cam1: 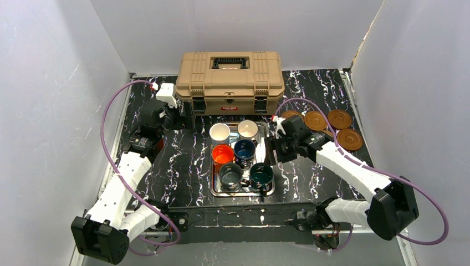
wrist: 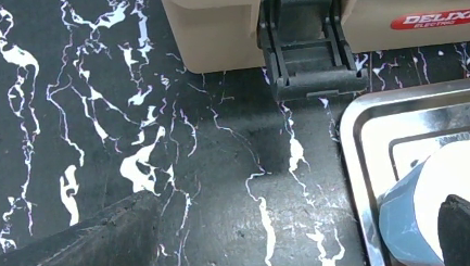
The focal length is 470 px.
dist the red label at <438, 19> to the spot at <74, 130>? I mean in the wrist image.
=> 11.8 inches
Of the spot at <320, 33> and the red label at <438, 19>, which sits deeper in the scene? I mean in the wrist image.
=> the red label at <438, 19>
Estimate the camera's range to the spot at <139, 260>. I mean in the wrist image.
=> 5.3 inches
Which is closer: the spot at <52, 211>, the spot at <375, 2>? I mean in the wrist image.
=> the spot at <375, 2>
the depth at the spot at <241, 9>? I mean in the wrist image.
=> 11.2 inches
